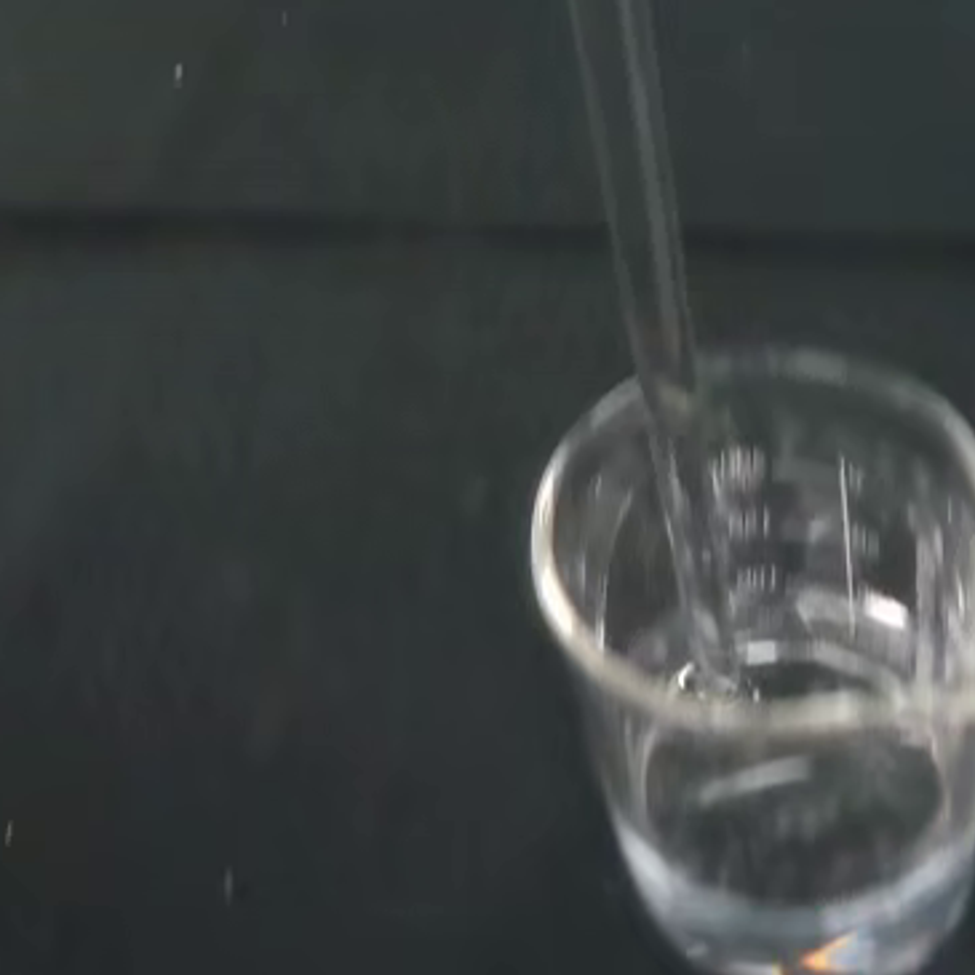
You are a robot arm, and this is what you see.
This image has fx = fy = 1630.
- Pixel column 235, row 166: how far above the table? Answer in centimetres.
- 0.0 cm
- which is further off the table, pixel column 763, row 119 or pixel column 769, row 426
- Pixel column 769, row 426
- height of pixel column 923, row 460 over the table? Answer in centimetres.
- 9.1 cm
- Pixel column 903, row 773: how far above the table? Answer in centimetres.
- 5.1 cm
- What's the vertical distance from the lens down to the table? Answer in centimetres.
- 30.7 cm
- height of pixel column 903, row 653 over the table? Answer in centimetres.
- 3.5 cm
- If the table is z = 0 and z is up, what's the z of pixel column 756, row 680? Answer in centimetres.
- 2.3 cm
